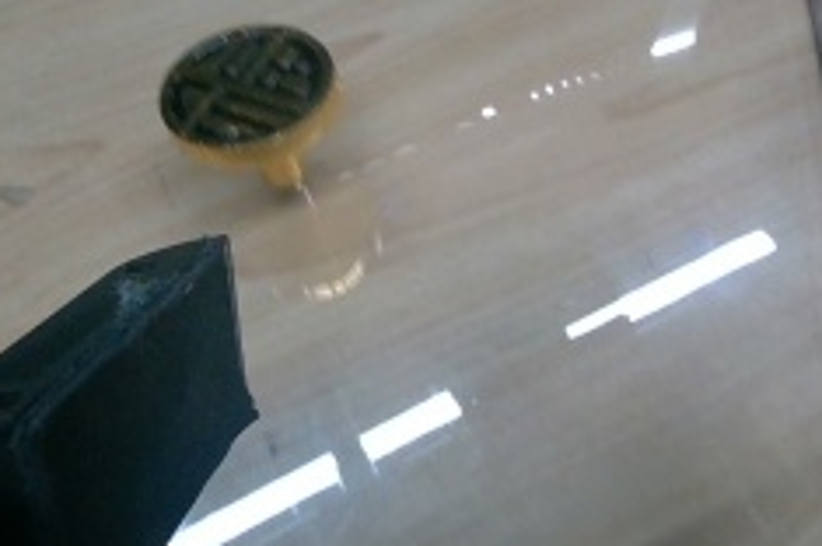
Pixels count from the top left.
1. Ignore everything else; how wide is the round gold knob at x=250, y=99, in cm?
My estimate is 3.3 cm.
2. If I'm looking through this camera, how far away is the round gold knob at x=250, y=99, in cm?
I'd say 14.0 cm.
